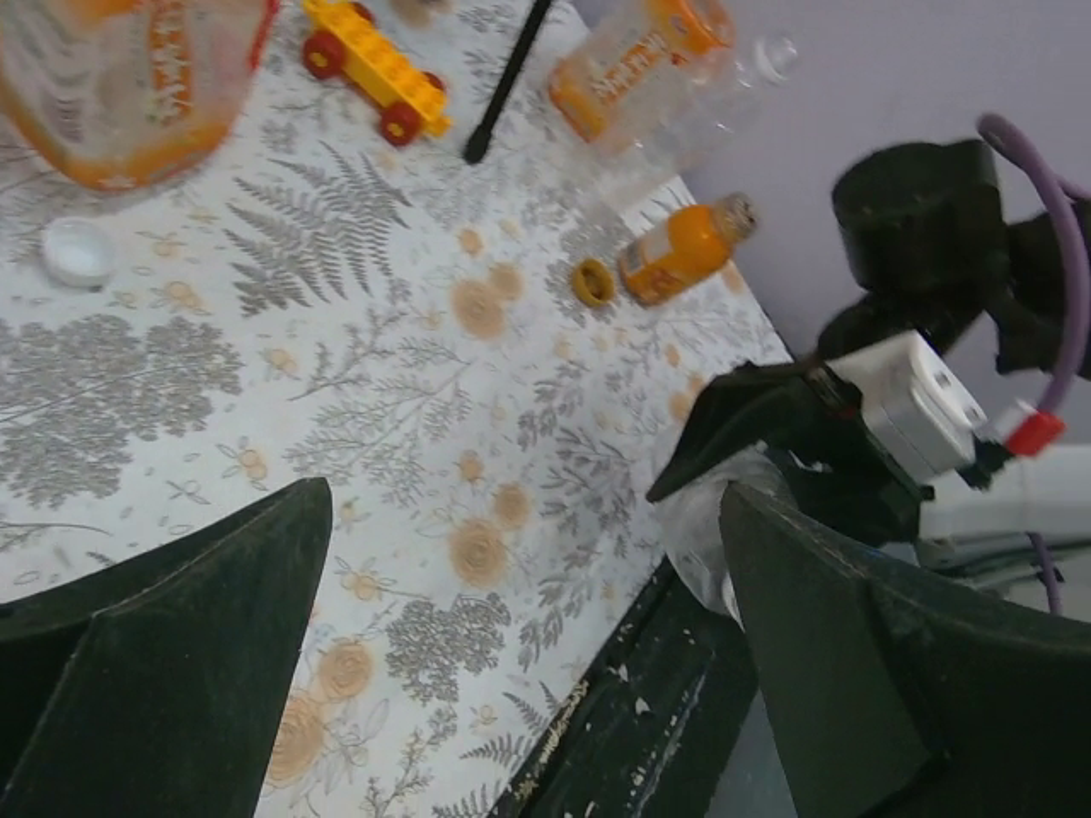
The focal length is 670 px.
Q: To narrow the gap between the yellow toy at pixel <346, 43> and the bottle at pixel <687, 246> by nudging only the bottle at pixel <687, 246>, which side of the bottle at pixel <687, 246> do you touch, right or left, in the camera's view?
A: right
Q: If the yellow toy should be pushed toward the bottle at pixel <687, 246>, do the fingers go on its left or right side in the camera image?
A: left
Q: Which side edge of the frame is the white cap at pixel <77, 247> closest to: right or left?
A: left
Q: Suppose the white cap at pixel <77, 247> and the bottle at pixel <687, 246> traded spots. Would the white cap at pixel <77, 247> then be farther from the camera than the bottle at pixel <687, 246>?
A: yes
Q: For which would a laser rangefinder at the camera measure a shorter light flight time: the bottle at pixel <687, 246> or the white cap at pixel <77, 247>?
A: the white cap
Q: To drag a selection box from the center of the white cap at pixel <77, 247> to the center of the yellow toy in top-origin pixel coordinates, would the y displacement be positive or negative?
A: negative
